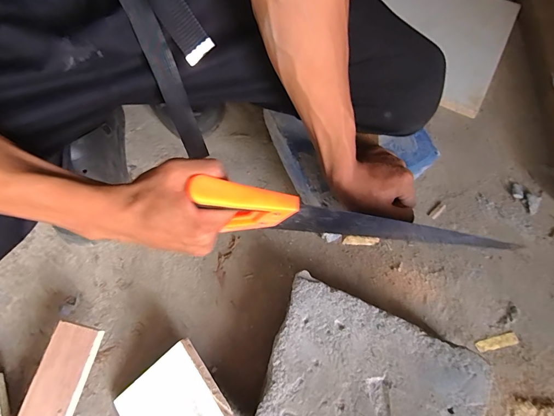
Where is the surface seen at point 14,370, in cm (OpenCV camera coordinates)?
(-36.9, 22.9, 47.1)

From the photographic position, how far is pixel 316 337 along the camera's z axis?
406 mm

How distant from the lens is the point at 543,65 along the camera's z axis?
59.3cm

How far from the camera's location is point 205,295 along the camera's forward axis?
19.75 inches

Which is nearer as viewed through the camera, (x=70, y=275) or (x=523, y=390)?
(x=523, y=390)

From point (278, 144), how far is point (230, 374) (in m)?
0.349

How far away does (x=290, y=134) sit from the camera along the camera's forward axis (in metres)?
0.510

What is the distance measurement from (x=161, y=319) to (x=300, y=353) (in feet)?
0.717

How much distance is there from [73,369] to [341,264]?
384mm

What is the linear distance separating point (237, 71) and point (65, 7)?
7.08 inches

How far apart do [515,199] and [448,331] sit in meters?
0.244

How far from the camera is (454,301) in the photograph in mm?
482

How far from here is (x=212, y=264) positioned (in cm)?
51.8

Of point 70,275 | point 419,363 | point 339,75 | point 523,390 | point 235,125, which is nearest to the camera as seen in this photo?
point 339,75

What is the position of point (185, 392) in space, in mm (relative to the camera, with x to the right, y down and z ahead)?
(-110, 222, 403)

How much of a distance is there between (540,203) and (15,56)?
696mm

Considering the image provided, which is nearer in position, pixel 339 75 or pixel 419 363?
pixel 339 75

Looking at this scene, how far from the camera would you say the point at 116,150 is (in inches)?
22.16

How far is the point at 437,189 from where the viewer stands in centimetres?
55.1

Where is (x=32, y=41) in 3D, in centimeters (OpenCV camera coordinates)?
(-21.0, -14.3, 28.8)

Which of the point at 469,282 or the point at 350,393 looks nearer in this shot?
the point at 350,393

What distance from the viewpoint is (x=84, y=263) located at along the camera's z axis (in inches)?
20.76

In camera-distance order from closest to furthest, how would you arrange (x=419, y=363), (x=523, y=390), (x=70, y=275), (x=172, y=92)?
(x=172, y=92)
(x=419, y=363)
(x=523, y=390)
(x=70, y=275)
